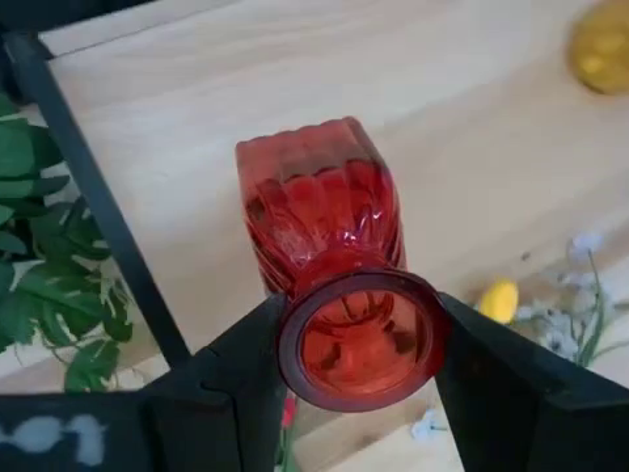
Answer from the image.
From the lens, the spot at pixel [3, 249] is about 9.0 inches away.
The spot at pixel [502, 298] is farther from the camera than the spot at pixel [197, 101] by 7.5 inches.
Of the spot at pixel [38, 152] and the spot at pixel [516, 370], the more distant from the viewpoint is the spot at pixel [38, 152].
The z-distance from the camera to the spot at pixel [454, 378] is 3.4 inches.
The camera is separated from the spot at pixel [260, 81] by 8.8 inches.
